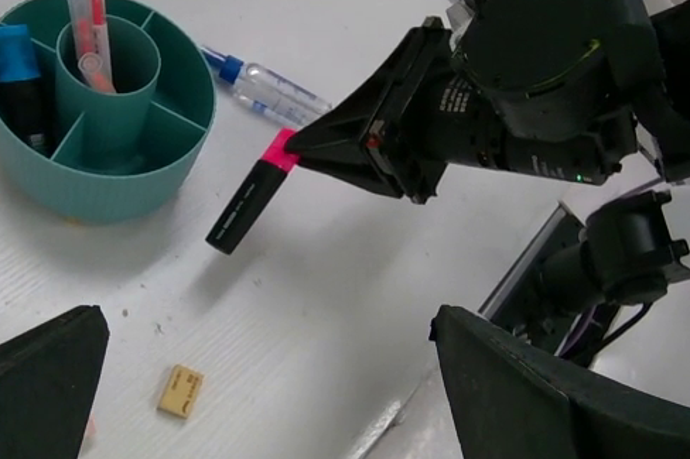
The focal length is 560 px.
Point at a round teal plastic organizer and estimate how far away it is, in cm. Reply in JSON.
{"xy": [127, 147], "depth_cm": 39.2}
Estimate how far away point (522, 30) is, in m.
0.232
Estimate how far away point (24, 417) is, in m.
0.106
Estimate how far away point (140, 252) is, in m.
0.424
